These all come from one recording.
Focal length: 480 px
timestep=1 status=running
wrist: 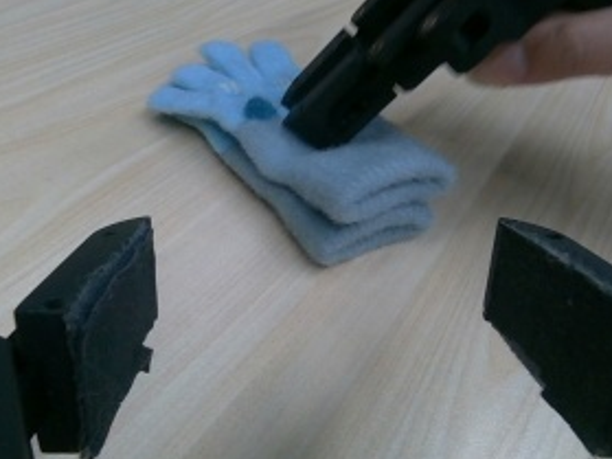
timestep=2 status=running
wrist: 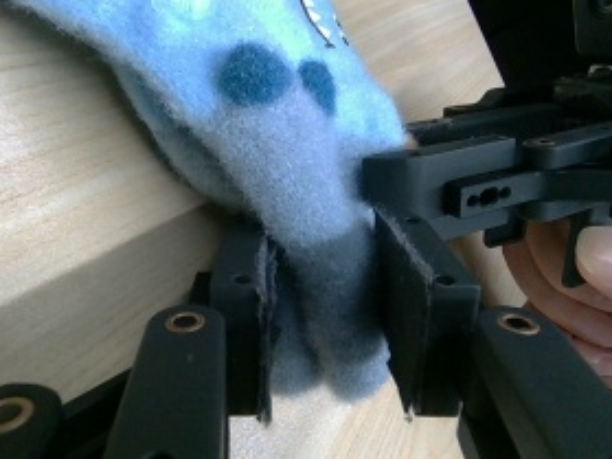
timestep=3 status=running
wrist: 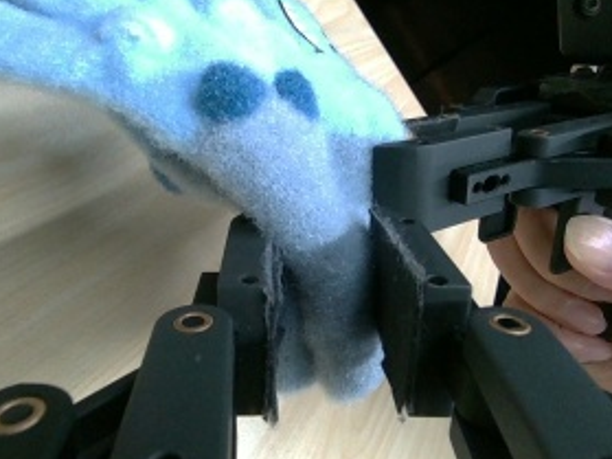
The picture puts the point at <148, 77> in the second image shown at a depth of 9 centimetres.
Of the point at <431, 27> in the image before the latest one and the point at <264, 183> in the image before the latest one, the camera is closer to the point at <264, 183> in the image before the latest one.
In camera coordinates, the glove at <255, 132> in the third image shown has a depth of 9 centimetres.
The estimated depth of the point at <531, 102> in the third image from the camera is 18 centimetres.
